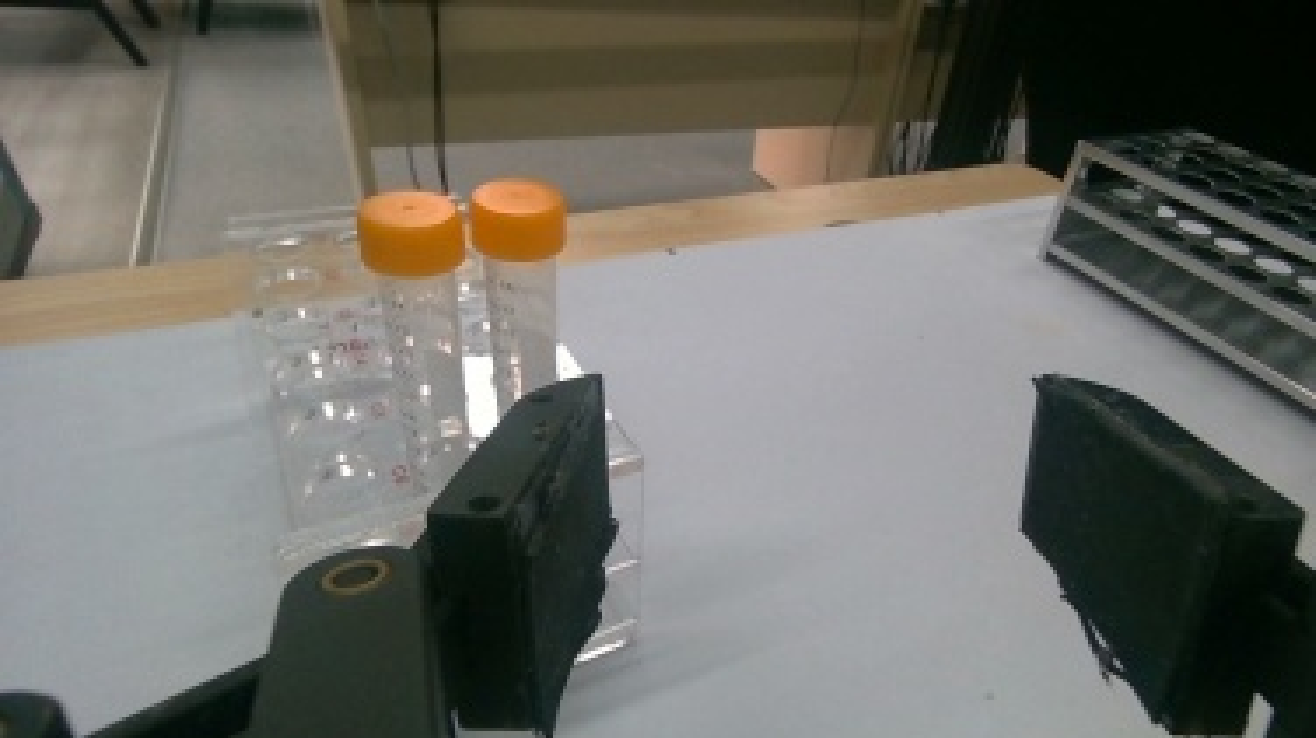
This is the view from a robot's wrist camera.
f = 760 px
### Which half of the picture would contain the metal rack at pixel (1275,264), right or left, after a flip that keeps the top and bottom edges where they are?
Left

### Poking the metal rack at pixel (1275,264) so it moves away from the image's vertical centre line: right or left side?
Left

